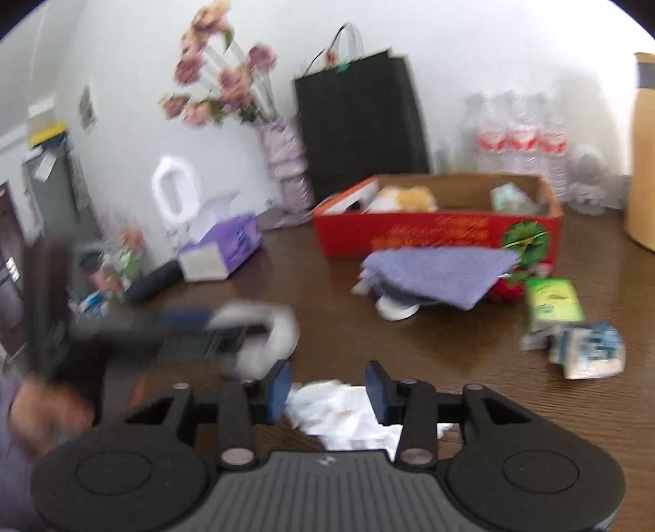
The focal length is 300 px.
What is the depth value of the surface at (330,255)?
Roughly 45.2 centimetres.
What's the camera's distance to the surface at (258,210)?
It's about 96.4 centimetres away.
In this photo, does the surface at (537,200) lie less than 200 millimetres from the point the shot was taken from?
no
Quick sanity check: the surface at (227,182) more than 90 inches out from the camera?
no
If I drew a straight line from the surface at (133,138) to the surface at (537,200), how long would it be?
It's about 160.6 centimetres.
